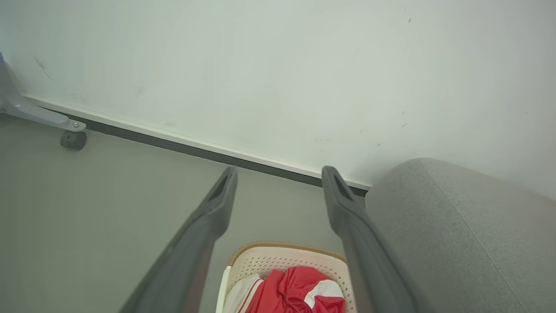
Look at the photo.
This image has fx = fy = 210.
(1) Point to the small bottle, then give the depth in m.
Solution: No small bottle in view, so I can't say.
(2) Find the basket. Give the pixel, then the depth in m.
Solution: (269, 261), 0.47 m
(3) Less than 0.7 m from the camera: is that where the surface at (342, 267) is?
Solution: Yes.
